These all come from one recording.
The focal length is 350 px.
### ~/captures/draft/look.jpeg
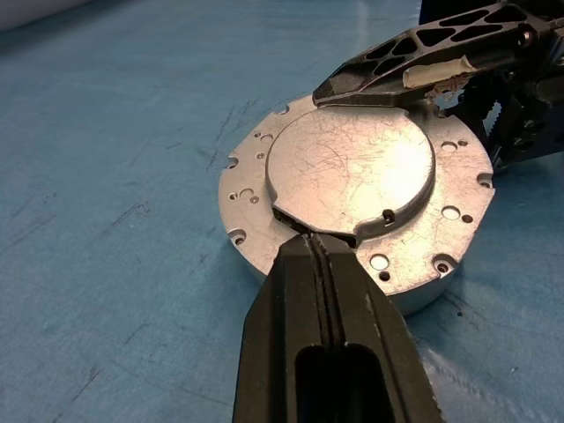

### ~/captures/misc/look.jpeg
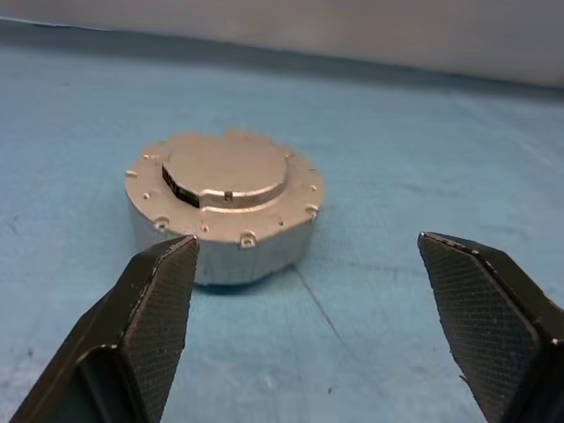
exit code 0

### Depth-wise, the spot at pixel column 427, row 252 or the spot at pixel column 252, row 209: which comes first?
spot at pixel column 427, row 252

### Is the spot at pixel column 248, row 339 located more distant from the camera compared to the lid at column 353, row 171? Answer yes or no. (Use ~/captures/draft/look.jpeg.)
No.

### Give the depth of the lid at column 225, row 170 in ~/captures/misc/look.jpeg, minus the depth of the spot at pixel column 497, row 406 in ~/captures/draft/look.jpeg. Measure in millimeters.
82

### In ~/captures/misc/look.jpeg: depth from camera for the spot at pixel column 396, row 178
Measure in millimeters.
300

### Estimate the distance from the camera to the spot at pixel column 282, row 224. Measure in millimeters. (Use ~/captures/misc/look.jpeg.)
174

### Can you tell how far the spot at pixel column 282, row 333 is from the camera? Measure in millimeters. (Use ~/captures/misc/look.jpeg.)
178

